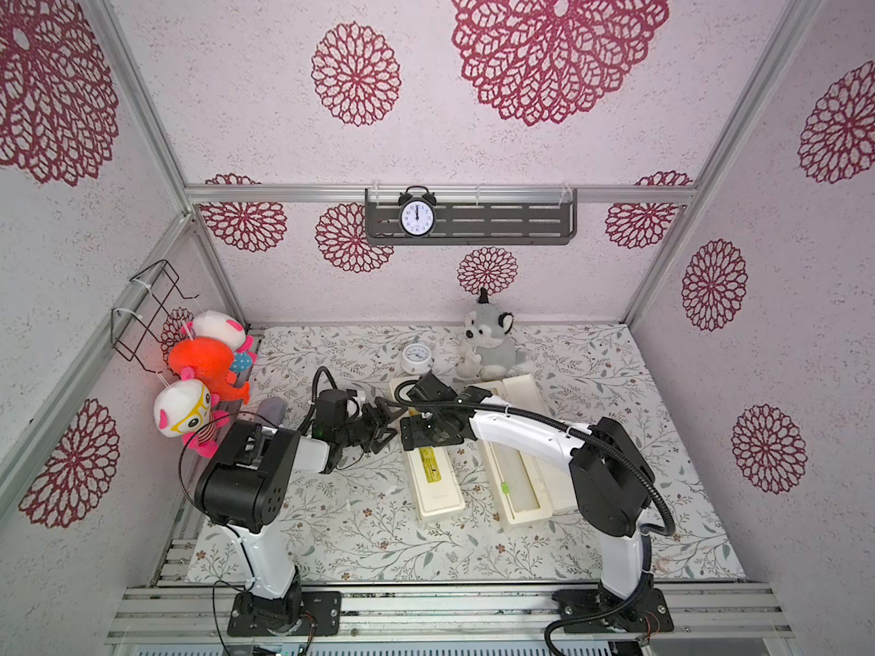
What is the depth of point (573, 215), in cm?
93.2
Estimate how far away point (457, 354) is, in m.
1.17
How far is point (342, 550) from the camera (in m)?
0.83
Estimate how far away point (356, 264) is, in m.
1.13
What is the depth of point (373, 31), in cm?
73.3
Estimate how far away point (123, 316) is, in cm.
73.8
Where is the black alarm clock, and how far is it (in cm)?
(416, 211), 91.1 cm
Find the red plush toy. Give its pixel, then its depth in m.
(209, 359), 0.890 m
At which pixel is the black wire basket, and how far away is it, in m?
(146, 294), 0.794 m
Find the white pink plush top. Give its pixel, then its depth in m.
(220, 326), 0.965 m
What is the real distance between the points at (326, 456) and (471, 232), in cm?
60.2
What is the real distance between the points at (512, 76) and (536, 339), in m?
0.66
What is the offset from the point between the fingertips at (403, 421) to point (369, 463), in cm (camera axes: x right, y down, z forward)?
-8.0, 9.8, 0.1
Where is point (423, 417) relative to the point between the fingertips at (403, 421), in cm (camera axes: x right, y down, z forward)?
4.6, -2.7, -12.5
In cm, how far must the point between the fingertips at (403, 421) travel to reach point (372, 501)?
18.9
